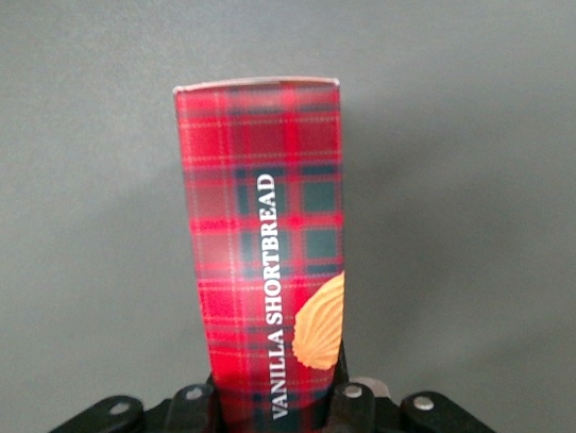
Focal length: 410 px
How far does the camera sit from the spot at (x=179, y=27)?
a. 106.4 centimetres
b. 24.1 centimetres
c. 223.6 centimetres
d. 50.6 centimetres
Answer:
b.
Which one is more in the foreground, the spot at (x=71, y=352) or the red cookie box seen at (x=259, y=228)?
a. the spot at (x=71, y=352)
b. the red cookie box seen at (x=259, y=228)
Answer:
b.
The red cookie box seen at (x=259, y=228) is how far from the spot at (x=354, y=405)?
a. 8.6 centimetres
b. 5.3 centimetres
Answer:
b.
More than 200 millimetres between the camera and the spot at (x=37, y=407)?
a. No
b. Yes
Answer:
b.
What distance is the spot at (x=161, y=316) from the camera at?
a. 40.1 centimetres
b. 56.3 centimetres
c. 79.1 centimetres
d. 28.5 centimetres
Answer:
d.
